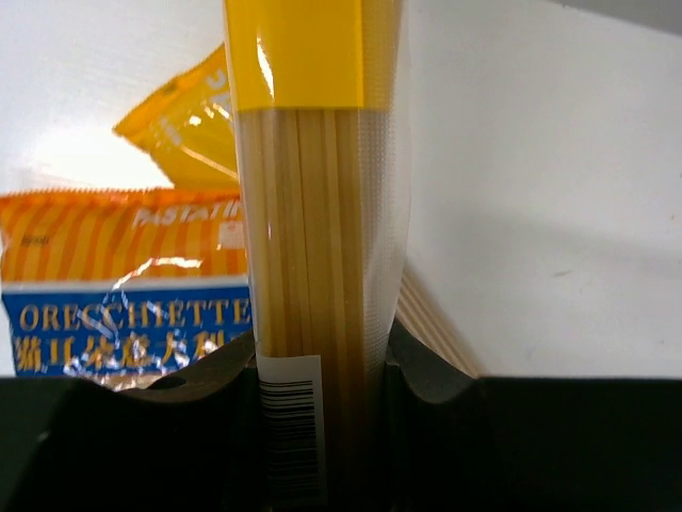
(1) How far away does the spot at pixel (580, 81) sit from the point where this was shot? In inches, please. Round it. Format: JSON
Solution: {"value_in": 11}
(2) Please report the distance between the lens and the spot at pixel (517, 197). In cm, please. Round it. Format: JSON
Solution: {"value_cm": 27}
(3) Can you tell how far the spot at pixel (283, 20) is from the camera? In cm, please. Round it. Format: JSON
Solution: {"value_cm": 7}
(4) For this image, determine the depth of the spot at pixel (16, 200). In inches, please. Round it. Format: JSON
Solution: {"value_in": 9}
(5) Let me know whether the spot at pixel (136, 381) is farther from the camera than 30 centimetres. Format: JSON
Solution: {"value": false}
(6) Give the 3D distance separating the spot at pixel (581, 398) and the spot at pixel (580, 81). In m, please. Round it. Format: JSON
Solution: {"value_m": 0.29}
